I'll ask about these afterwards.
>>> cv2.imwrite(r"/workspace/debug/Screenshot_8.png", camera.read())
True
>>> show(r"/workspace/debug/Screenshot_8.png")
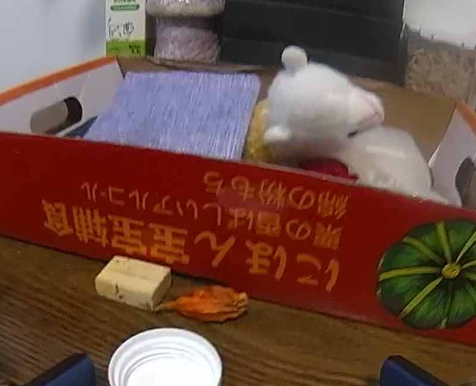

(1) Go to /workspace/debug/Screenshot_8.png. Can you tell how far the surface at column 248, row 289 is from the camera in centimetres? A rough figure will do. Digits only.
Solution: 20
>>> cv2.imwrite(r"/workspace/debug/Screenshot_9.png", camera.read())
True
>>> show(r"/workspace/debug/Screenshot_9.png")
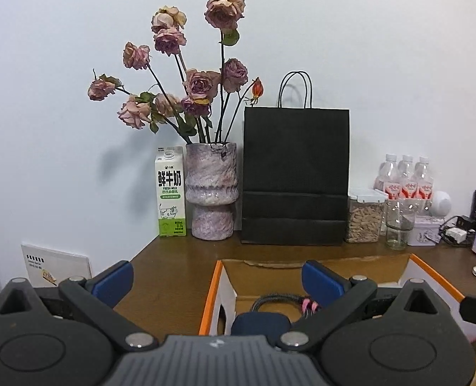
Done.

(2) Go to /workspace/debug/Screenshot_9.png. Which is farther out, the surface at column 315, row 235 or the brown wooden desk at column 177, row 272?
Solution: surface at column 315, row 235
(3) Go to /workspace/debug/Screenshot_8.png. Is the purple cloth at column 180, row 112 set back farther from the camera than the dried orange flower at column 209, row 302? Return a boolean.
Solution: True
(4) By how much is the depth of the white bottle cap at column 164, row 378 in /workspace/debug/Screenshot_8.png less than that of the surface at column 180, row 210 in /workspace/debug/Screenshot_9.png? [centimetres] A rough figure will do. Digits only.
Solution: 53
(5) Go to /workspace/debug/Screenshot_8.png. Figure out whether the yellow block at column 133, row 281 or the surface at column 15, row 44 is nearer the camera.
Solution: yellow block at column 133, row 281
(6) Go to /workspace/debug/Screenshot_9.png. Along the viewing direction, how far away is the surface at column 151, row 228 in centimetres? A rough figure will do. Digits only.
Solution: 80
